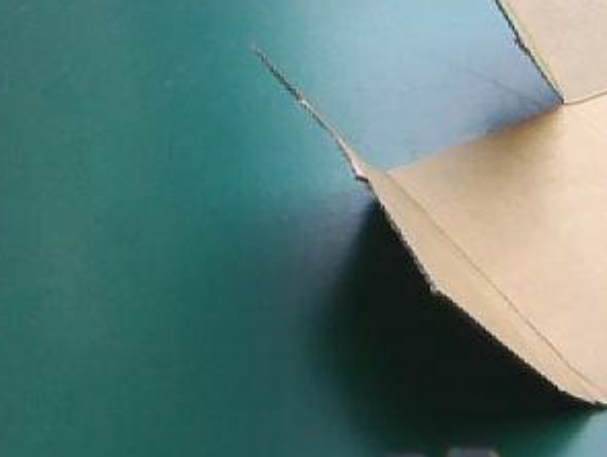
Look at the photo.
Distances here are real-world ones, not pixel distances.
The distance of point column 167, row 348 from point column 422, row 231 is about 11cm.
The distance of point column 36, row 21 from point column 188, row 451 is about 41cm.
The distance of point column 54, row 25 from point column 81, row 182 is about 20cm.
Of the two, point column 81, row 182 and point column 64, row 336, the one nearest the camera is point column 64, row 336.
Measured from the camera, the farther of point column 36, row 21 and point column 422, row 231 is point column 36, row 21.
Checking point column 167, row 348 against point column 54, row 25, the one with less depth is point column 167, row 348.
